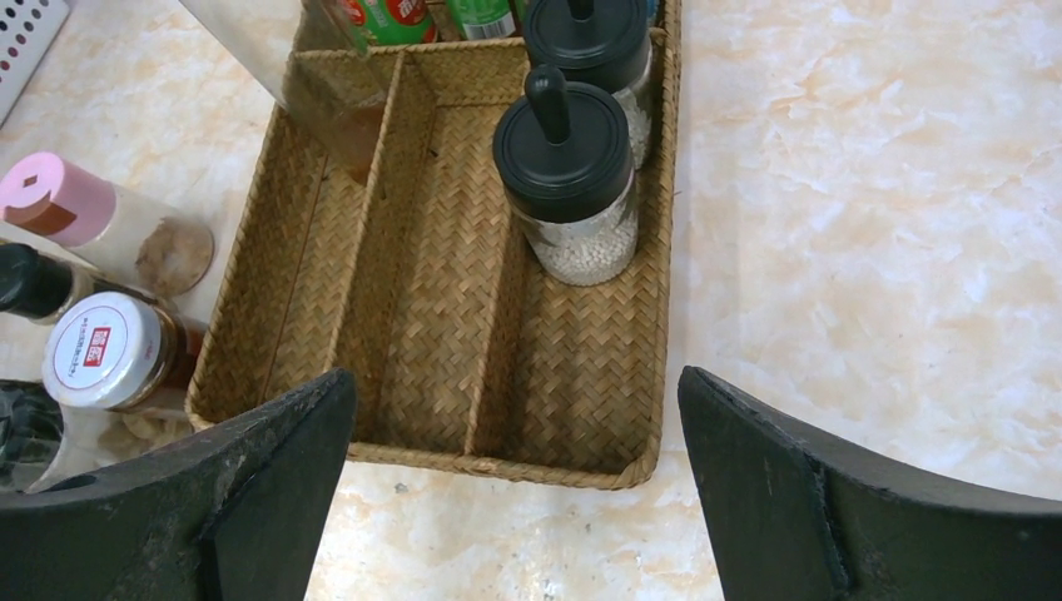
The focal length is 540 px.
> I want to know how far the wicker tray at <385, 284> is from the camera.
Approximately 13.3 inches
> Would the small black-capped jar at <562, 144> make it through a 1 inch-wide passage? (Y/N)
N
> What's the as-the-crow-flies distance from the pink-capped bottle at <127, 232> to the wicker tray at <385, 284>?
Approximately 6.7 inches
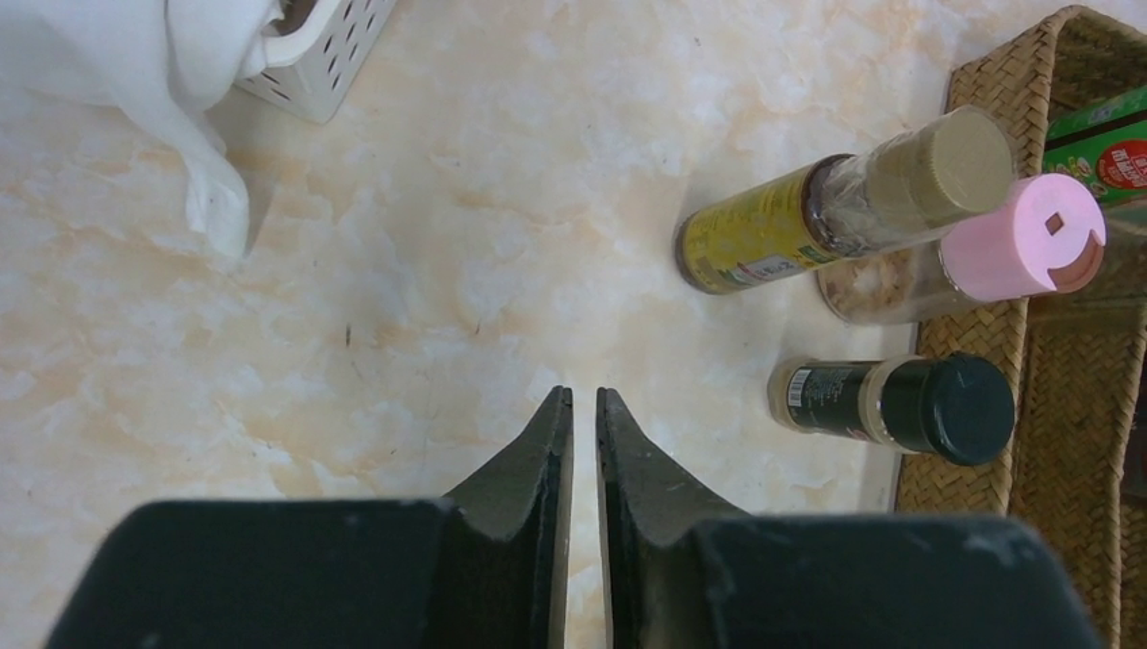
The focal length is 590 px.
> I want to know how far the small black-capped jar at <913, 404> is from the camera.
Approximately 8.5 inches
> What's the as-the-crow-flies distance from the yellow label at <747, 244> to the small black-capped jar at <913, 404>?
Approximately 3.4 inches
